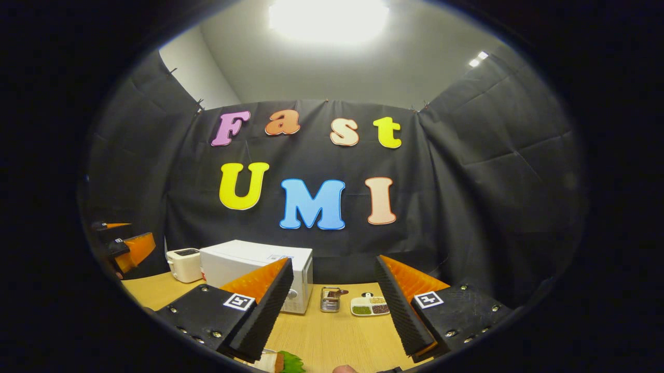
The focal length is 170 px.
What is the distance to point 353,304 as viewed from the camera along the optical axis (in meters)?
0.501

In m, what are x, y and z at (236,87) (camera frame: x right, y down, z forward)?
(-1.525, -1.823, 1.787)

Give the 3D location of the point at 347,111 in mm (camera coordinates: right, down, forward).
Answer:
(96, -611, 1023)

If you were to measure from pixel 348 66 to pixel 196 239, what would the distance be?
2.392 m

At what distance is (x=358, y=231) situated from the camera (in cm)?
85.4

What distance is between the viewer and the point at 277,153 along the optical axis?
90.0 cm

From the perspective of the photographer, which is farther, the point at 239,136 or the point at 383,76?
the point at 383,76

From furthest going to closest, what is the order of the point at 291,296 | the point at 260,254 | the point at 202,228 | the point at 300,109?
the point at 300,109 > the point at 202,228 > the point at 260,254 > the point at 291,296

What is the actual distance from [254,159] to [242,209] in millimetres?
333

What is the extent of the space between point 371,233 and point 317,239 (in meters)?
0.294

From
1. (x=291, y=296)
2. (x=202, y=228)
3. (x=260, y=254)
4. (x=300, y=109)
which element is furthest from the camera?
(x=300, y=109)

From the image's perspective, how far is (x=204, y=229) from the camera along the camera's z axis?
74.9cm

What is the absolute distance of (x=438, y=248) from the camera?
73.4 cm

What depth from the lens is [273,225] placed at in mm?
816

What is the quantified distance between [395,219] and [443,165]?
1.512 ft

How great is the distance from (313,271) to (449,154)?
1.032 metres

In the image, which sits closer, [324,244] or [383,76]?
[324,244]

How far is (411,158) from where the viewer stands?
0.956m

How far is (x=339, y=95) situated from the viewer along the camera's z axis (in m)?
1.994

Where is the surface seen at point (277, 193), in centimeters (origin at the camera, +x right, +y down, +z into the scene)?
(-30.1, 2.2, 85.6)

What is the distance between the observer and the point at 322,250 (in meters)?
0.815

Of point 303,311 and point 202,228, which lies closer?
point 303,311

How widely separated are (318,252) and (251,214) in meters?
0.428
